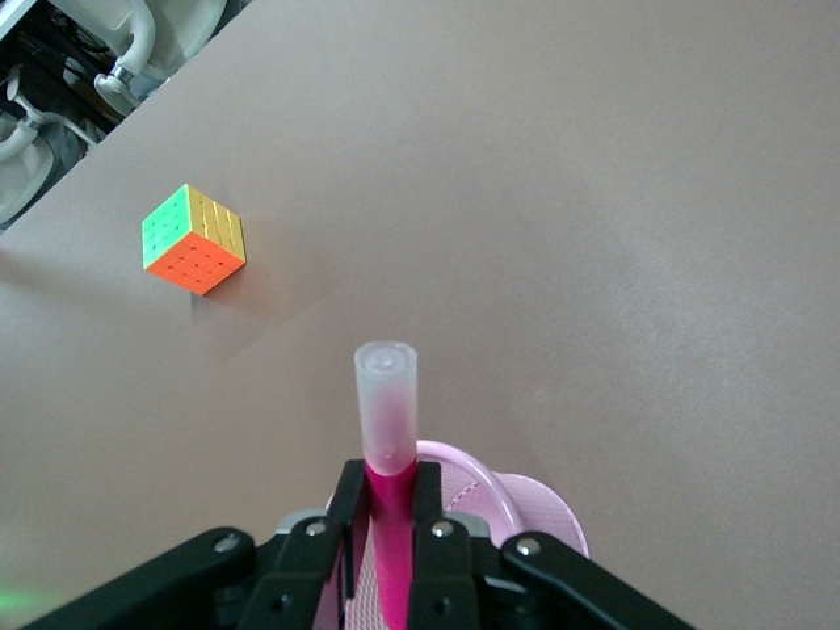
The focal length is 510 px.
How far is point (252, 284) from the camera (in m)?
0.433
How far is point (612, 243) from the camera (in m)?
0.284
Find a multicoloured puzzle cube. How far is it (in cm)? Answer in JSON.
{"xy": [192, 239], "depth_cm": 40.8}
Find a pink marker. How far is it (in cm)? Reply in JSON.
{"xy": [387, 448], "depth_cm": 13.7}
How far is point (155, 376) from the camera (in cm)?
45.8
